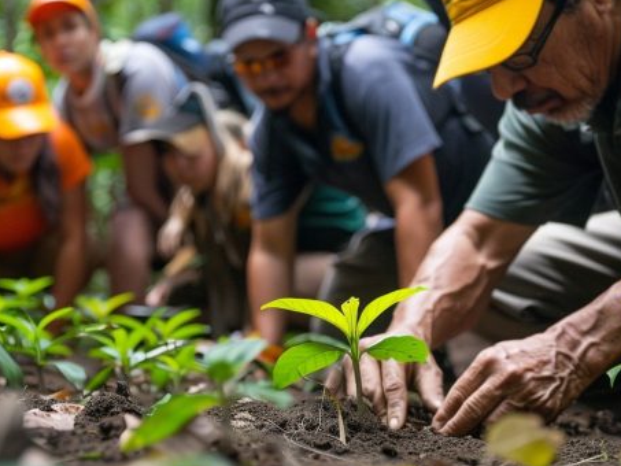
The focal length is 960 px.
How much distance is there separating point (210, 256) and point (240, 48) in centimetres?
145

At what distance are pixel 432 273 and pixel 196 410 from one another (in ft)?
5.25

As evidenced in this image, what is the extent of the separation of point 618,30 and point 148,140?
2809 mm

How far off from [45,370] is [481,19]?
6.09ft

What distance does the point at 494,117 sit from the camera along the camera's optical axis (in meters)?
3.46

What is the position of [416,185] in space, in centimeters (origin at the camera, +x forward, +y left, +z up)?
(349, -38, 17)

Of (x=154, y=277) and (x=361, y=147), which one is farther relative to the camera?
(x=154, y=277)

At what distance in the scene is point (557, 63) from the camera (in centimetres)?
225

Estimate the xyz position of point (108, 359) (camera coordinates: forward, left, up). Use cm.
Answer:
(248, 52, -33)

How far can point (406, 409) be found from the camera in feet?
7.03

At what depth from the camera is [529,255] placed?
3231 mm

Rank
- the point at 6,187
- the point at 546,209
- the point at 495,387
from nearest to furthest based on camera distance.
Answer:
the point at 495,387
the point at 546,209
the point at 6,187

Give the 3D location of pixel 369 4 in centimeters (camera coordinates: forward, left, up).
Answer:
(788, -49, 188)

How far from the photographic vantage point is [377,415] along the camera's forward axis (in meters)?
2.17

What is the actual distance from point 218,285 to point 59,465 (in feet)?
12.2

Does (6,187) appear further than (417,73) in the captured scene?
Yes

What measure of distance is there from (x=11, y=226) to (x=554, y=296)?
275cm

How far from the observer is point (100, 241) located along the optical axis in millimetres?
6099

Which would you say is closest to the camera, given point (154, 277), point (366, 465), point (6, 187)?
point (366, 465)

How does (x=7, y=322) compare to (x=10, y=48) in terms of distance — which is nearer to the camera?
(x=7, y=322)

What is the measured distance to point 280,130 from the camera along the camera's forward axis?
12.5ft

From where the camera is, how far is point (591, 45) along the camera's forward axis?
7.42 feet

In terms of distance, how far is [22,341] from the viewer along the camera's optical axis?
90.4 inches
